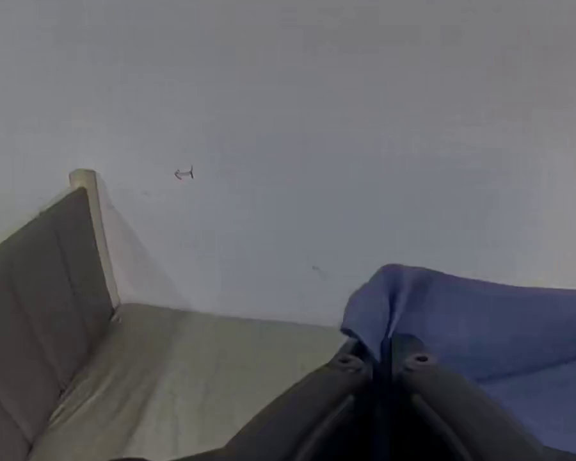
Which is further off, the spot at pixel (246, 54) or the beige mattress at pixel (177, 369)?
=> beige mattress at pixel (177, 369)
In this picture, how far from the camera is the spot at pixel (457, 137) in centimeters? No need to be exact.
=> 70
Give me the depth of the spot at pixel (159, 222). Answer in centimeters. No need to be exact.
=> 89
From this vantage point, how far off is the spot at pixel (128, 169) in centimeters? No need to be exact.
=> 83
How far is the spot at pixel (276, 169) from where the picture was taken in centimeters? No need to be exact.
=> 79
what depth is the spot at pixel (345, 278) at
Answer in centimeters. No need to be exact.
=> 90
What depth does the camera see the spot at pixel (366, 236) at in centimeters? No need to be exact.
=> 84
